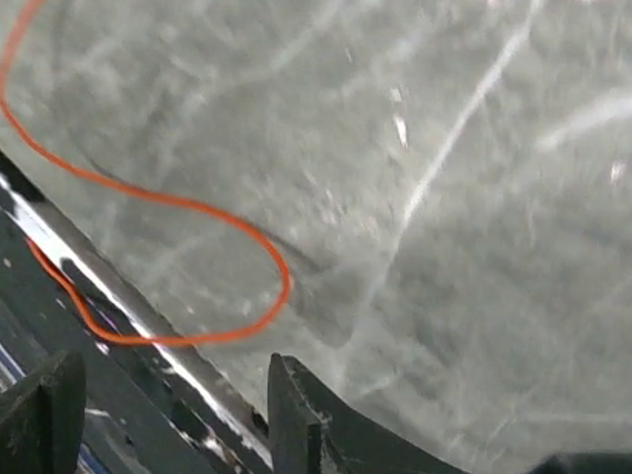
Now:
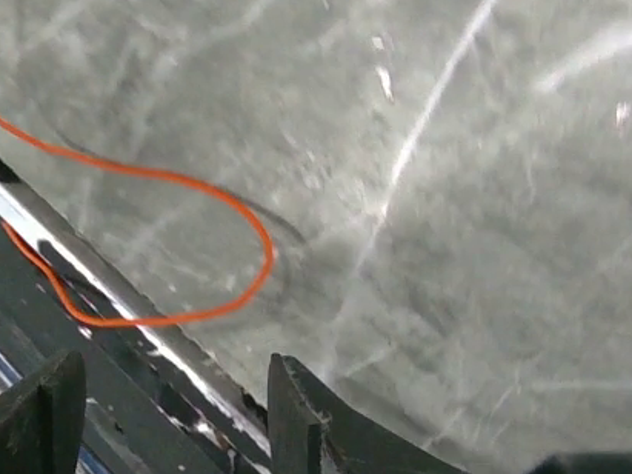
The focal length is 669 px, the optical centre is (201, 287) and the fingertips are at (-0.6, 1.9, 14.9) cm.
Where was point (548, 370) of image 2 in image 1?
[542, 402]
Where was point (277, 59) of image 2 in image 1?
[301, 103]
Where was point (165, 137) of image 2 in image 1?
[191, 168]
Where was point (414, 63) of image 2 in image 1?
[428, 115]
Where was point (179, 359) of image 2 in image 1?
[192, 377]
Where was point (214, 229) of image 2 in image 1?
[233, 256]
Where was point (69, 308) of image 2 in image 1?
[88, 324]
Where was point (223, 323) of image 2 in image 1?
[238, 346]
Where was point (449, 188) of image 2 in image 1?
[457, 230]
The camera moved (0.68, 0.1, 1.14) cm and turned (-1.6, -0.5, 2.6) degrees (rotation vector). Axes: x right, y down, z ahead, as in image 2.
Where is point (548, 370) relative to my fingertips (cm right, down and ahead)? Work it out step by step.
Match in image 1: (542, 402)
Lens distortion: small
Without the rotation = (542, 402) rotated by (1.6, 0.5, -2.6) degrees = (552, 368)
Parallax in x = 552 - 548 = 4 px, too small to triangulate
Depth by eye ≈ 14.0 cm
Right of the camera = (x - centre x) × depth / focal length = (548 - 201) × 14.0 / 669 = 7.3 cm
Down from the camera = (y - centre y) × depth / focal length = (370 - 287) × 14.0 / 669 = 1.7 cm
From the fingertips = (right, down, depth) - fingertips = (7.3, 1.7, 14.0) - (-0.6, 1.9, 14.9) = (7.9, -0.2, -0.9) cm
Between the fingers? no
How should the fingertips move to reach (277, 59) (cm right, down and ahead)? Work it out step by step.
Match in image 1: (301, 103)
Lens distortion: small
Without the rotation = (301, 103) rotated by (1.6, 0.5, -2.6) degrees = (299, 78)
Parallax in x = 299 - 277 = 22 px
Pixels from centre = 299 - 201 = 98 px
Depth = (focal length × move right - pixels from centre × move ahead) / parallax = (669 × 0.68 - 98 × 1.14) / 22 = (454.92 - 111.72) / 22 = 343.2 / 22 = 15.6 cm
Right of the camera = (x - centre x) × depth / focal length = (277 - 201) × 15.6 / 669 = 1.8 cm
Down from the camera = (y - centre y) × depth / focal length = (59 - 287) × 15.6 / 669 = -5.3 cm
From the fingertips = (right, down, depth) - fingertips = (1.8, -5.3, 15.6) - (-0.6, 1.9, 14.9) = (2.4, -7.2, 0.7) cm
Between the fingers? no
